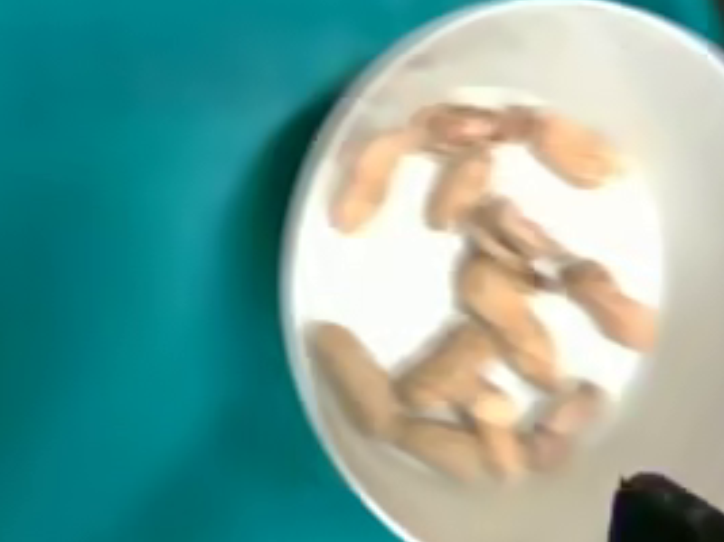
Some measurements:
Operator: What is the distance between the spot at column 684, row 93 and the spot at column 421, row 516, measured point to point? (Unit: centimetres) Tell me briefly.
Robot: Looks like 10.8 cm.
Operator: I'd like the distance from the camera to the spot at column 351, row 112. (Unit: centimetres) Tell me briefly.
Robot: 17.5 cm from the camera.
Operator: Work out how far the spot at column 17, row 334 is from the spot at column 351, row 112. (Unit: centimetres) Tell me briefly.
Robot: Approximately 9.2 cm.
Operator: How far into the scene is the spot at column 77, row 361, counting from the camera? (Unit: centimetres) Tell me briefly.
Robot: 20.0 cm, roughly.
